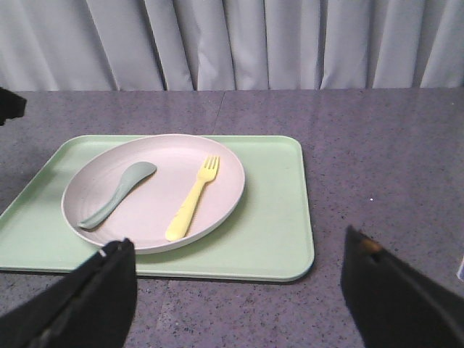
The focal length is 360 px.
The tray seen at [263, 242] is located eleven inches from the end effector's fingertips.
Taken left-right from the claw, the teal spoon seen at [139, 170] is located five inches left.
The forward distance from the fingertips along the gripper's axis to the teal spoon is fourteen inches.
